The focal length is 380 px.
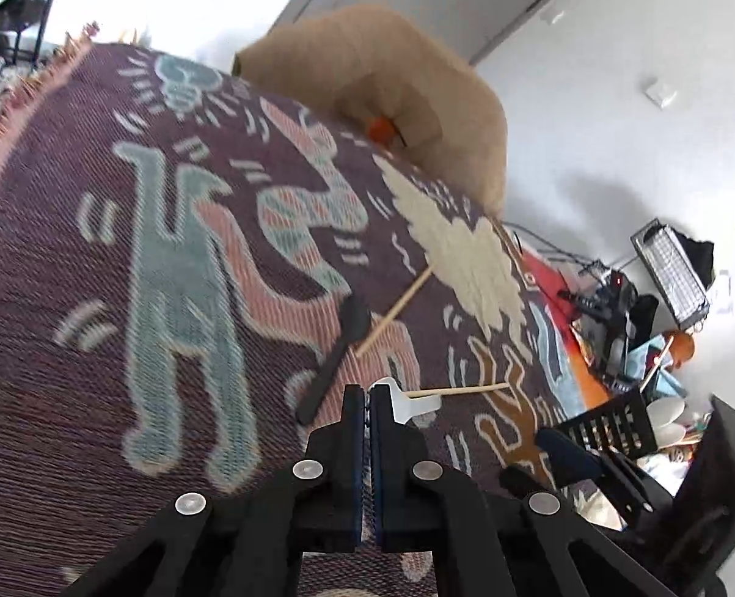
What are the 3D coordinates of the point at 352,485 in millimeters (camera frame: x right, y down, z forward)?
(-3, 43, 78)

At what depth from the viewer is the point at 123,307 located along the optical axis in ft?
0.549

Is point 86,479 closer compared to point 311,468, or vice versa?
point 311,468

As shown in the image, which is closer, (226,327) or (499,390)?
(226,327)

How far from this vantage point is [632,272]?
85.6cm

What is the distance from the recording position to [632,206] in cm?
88.0

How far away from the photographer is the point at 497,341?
1.325 feet

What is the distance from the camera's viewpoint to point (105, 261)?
0.170 metres

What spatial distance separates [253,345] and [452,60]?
67.9 centimetres

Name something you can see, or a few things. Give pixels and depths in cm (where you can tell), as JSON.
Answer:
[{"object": "black plastic fork", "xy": [335, 356], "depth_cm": 24.1}, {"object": "black slatted basket", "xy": [606, 426], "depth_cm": 31.5}, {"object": "tan cushion", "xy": [393, 76], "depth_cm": 60.1}, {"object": "white plastic fork", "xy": [402, 407]}]

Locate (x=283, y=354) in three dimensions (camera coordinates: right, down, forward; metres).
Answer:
(-0.050, 0.034, 0.220)

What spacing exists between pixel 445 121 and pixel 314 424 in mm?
633

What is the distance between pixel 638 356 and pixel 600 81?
3.306 ft

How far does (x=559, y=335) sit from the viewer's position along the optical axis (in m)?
0.536

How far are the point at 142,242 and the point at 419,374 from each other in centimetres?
22.0

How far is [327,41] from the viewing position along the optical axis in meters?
0.525

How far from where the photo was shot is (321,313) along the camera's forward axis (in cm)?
25.8

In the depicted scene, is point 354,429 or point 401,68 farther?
point 401,68
